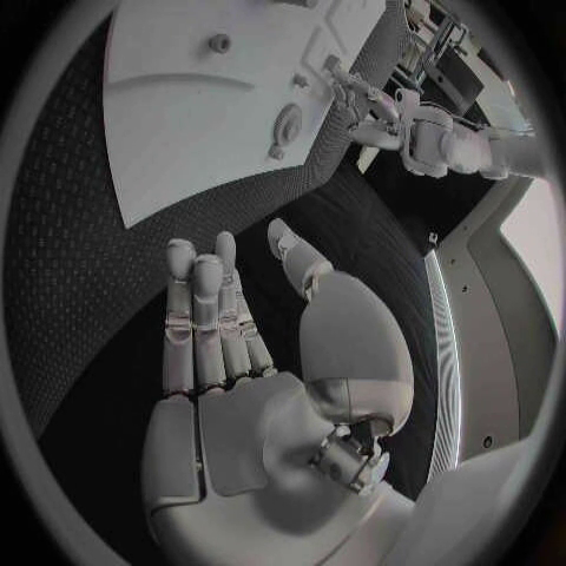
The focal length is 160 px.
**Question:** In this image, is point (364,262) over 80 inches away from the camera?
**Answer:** No.

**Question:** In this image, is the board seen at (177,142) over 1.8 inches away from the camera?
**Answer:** Yes.

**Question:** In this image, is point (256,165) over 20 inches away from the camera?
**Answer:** No.

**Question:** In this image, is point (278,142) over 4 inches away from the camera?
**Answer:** Yes.

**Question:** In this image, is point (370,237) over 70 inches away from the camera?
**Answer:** No.

